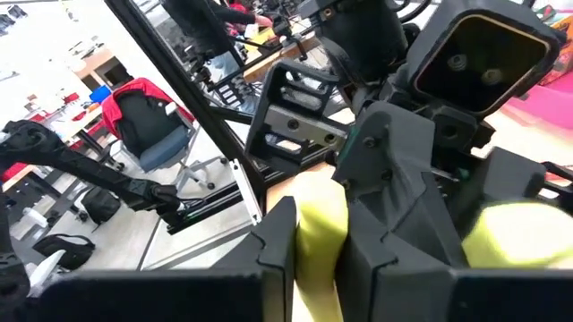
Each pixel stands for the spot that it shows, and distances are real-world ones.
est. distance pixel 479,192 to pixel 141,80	116.4 in
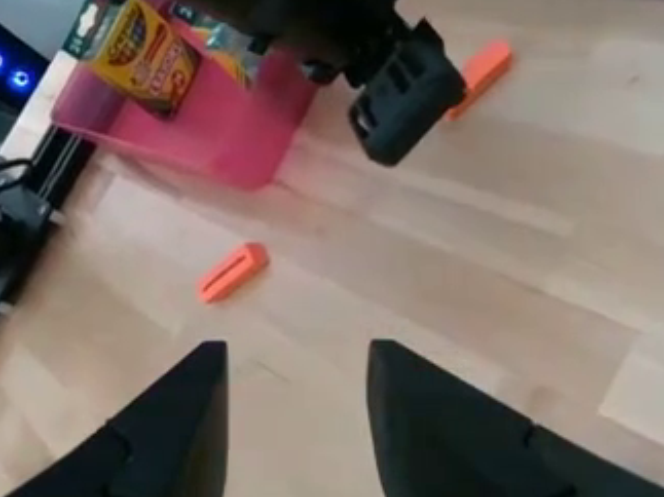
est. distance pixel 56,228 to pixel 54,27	89.8 in
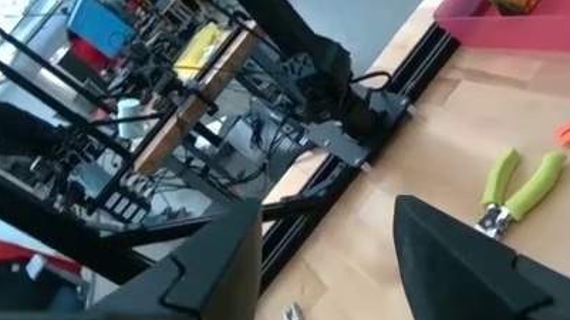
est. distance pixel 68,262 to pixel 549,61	111.9 in
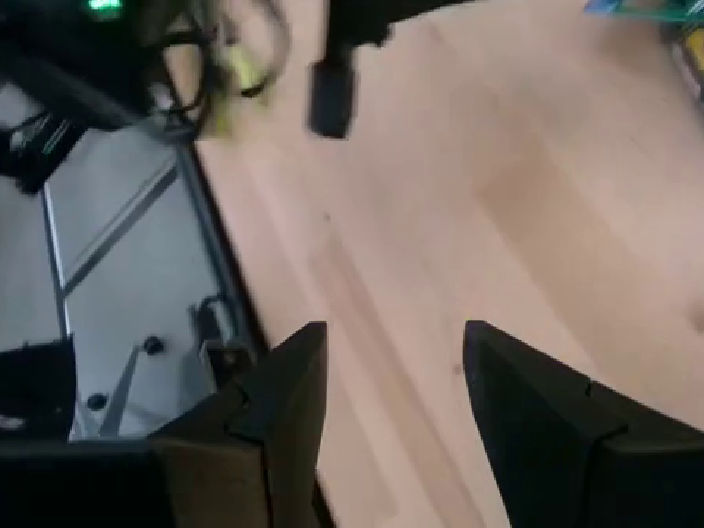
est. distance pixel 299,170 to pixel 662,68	9.7 in
